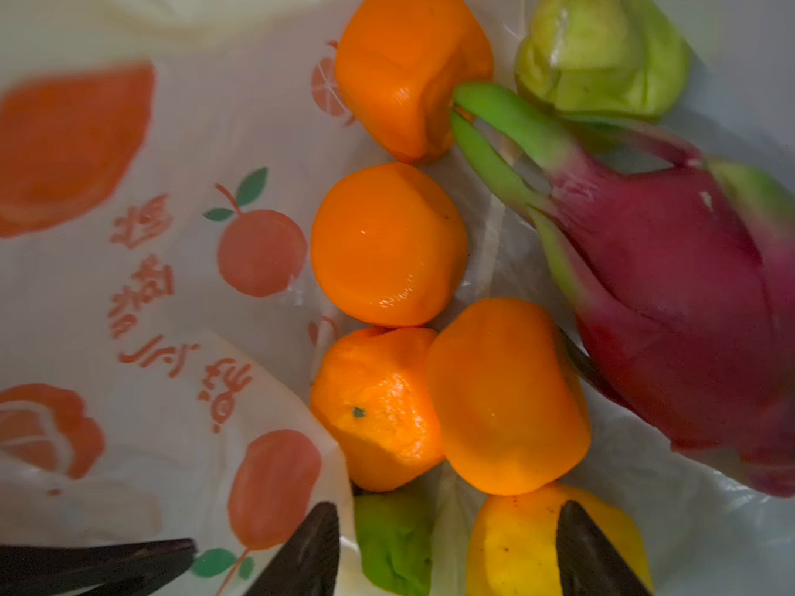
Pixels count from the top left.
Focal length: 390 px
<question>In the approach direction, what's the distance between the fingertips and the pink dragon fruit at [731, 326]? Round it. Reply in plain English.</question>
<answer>Counting only the direction the gripper points, the pink dragon fruit at [731, 326] is ahead of the jaw tips by 4 centimetres.</answer>
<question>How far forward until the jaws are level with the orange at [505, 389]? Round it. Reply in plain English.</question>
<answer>The along-axis distance from the fingertips to the orange at [505, 389] works out to 6 centimetres.</answer>
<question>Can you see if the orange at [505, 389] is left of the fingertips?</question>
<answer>nope</answer>
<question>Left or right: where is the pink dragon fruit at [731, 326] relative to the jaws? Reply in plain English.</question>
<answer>The side of the gripper that the pink dragon fruit at [731, 326] is on is the right.</answer>
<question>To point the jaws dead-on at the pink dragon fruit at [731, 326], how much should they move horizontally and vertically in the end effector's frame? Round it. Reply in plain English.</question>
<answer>The sideways and vertical offset from the gripper's axis to the pink dragon fruit at [731, 326] is 8 centimetres right and 3 centimetres up.</answer>
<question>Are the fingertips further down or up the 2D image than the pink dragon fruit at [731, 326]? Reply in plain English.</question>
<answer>The fingertips are further down in the 2D image.</answer>
